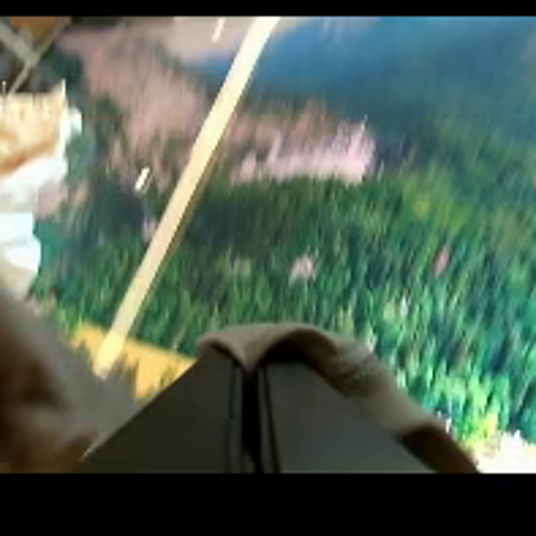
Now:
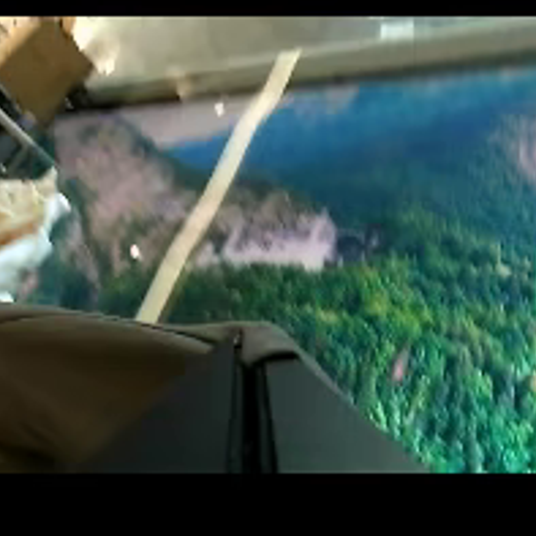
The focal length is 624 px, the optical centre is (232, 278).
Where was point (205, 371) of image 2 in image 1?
on the gripper
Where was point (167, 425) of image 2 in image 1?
on the gripper
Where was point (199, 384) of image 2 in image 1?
on the gripper
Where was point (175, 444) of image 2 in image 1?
on the gripper
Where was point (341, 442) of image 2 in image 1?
on the gripper
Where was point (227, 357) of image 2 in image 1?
on the gripper
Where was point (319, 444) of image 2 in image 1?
on the gripper
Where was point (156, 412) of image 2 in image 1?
on the gripper
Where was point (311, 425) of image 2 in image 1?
on the gripper
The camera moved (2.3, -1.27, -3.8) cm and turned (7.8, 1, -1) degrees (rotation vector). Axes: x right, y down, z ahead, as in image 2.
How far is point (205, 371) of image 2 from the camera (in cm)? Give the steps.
Same point in image 1: it moves with the camera, so can't triangulate
Estimated depth ≈ 13.7 cm
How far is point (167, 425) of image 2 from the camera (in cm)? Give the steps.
Same point in image 1: it moves with the camera, so can't triangulate
Estimated depth ≈ 11.1 cm
